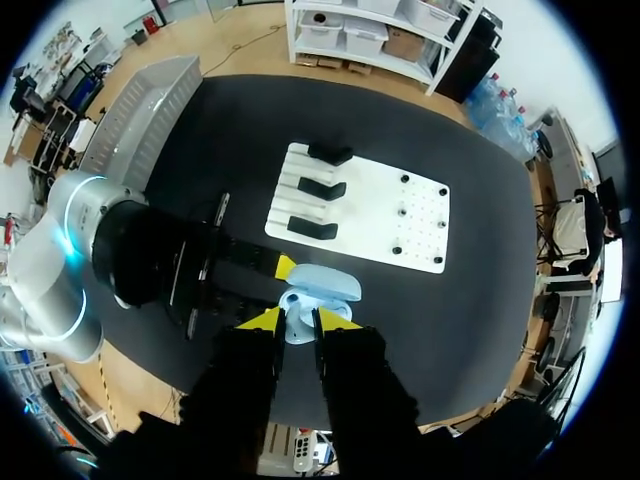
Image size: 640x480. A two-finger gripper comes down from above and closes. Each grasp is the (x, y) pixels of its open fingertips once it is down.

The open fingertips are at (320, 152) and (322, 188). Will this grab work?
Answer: No

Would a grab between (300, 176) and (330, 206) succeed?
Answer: No

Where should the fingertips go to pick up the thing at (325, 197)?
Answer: [[317, 205], [323, 179]]

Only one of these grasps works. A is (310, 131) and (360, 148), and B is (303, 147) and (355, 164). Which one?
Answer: B

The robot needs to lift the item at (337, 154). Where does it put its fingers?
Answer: [[328, 177], [329, 140]]

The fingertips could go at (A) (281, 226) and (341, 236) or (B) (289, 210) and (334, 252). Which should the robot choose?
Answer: A

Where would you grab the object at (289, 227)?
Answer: [[281, 222], [341, 239]]

